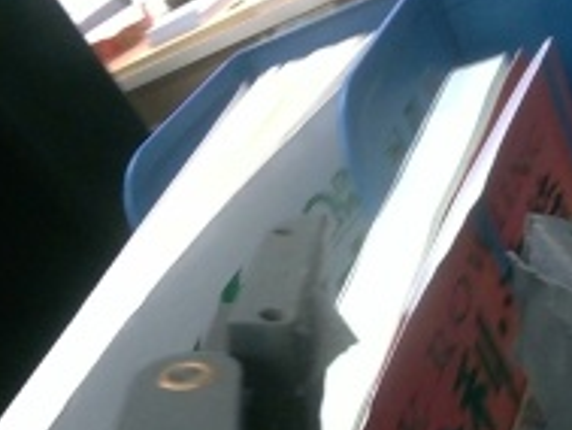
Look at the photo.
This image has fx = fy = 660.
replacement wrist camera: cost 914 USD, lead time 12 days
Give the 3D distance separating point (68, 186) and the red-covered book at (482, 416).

~59.7 in.

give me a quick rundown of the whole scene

A blue plastic holder has white papers or booklets standing in it, along with a red cover marked in black. Grey gripper parts stick up from the bottom edge. The left side is mostly black, with a light wood-coloured edge at the top left.

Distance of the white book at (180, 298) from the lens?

~6.2 in.

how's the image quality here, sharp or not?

Not sharp; it's soft and blurry, with bright washed-out patches on the white paper edges.

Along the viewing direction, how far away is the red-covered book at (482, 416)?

~5.7 in.

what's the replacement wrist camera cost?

The replacement wrist camera costs 914 USD.

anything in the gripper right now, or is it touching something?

I can't see anything clearly held; the grey jaws are in front of a white cover, but I can't tell if they're touching it.

